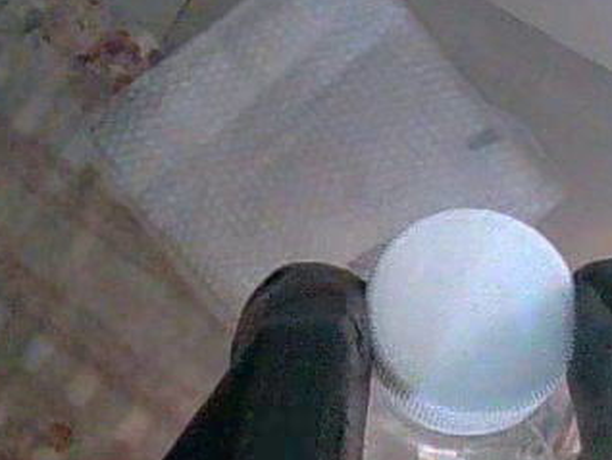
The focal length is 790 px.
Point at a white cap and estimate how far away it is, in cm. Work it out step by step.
Position in the image: (470, 291)
Edge pixels: (470, 210), (470, 434)
Apparent size = 434 − 210 = 224 px
Physical size ≈ 2.8 cm
Distance from the camera = focal length × physical size / apparent size = 790 × 2.8 / 224 = 9.9 cm
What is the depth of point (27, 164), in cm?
68.1
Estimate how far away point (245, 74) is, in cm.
66.0
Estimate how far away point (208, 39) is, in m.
0.664
